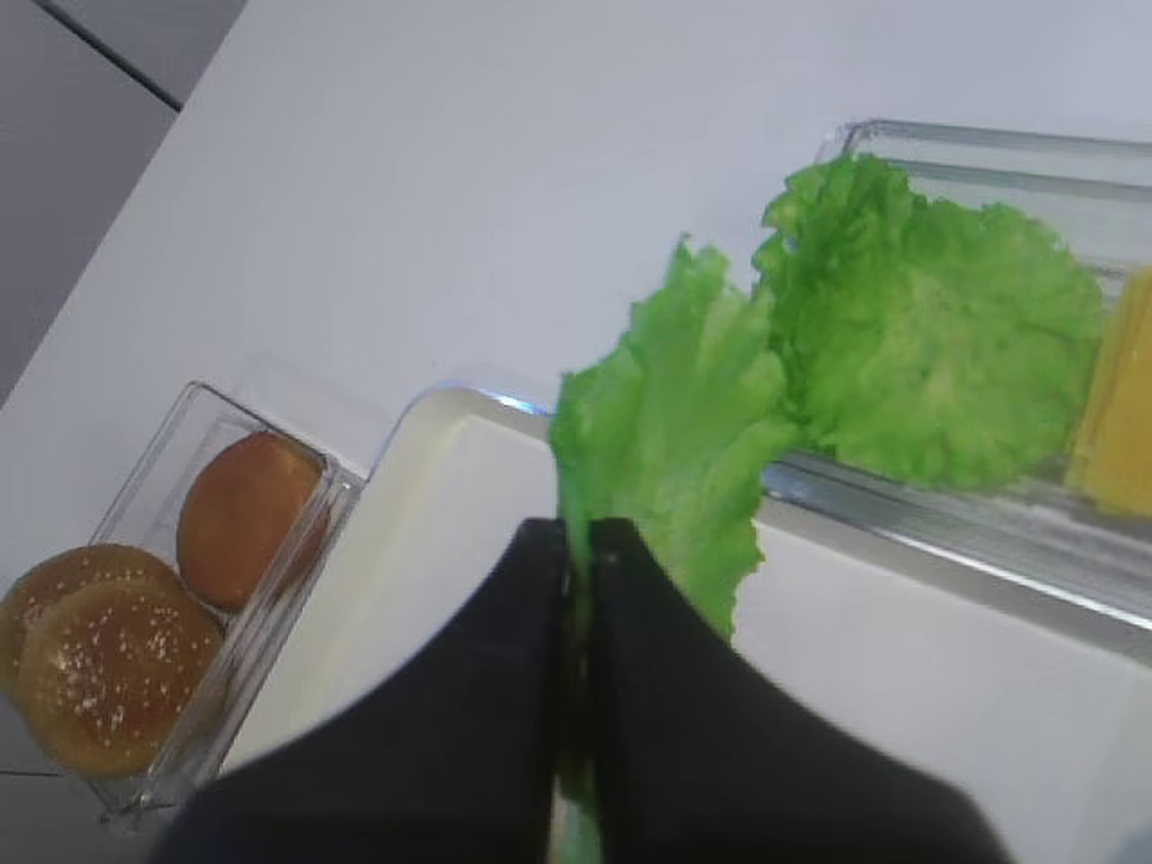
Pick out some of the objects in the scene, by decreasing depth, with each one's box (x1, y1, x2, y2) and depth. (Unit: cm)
- clear plastic tray: [88, 383, 364, 824]; 51.7 cm
- brown burger bun: [176, 432, 320, 610]; 47.9 cm
- brown burger bun: [0, 544, 178, 693]; 45.2 cm
- brown burger bun: [16, 581, 221, 778]; 41.5 cm
- white cutting board: [225, 389, 1152, 864]; 29.5 cm
- clear plastic tray: [765, 121, 1152, 630]; 28.5 cm

